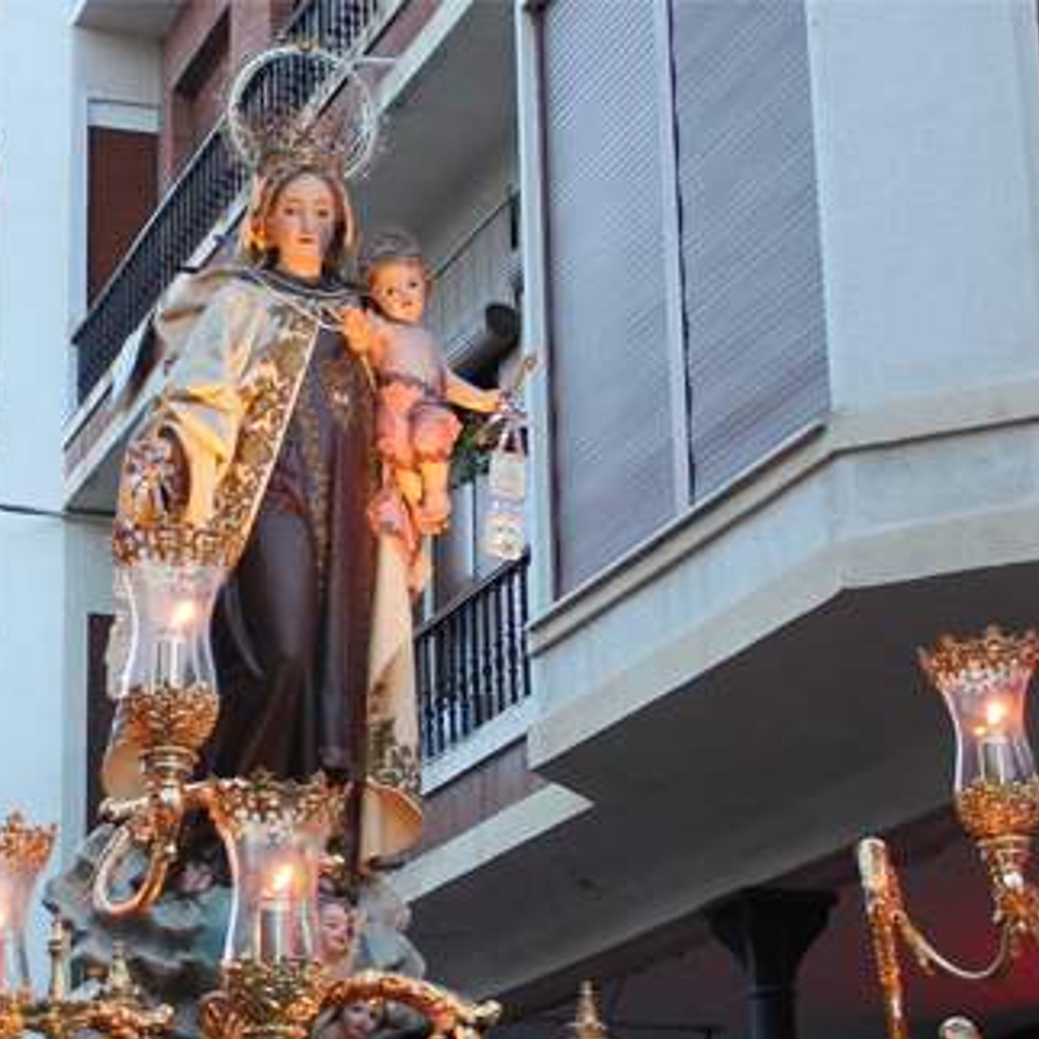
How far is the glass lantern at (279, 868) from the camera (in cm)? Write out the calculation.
Opposite edges: (264, 774), (264, 962)
Physical span: about 36.5 cm
Span in pixels = 962 - 774 = 188 px
Focal length: about 2970 px
Distance = focal length * physical span / span in pixels = 2970 * 36.5 / 188 = 576.6 cm
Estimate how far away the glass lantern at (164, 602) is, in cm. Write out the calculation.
Opposite edges: (172, 525), (172, 688)
Physical span: about 35.5 cm
Span in pixels = 688 - 525 = 163 px
Distance = focal length * physical span / span in pixels = 2970 * 35.5 / 163 = 646.8 cm
